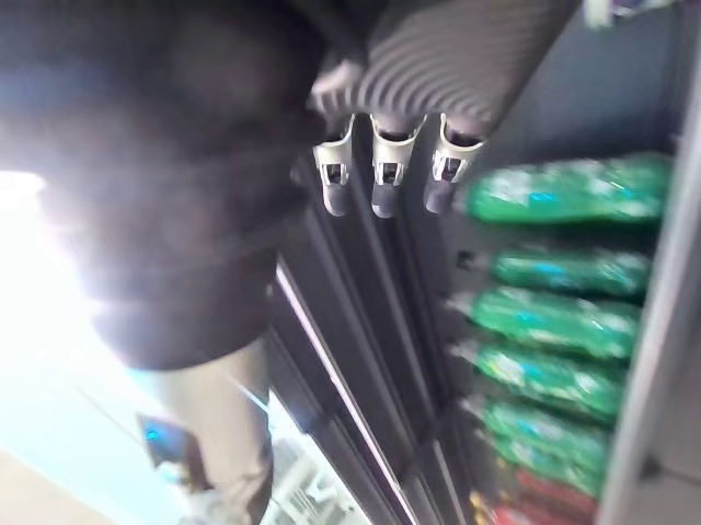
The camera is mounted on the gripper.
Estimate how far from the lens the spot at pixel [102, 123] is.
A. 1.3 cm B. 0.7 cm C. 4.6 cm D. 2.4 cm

C. 4.6 cm

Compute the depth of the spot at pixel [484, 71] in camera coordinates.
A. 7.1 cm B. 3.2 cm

A. 7.1 cm

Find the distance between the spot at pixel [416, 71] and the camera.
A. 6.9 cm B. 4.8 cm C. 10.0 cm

A. 6.9 cm

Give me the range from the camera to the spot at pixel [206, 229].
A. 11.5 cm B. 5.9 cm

B. 5.9 cm

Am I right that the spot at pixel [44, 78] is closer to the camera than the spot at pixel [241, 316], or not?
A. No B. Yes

B. Yes

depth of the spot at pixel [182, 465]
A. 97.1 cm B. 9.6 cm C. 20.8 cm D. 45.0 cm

B. 9.6 cm

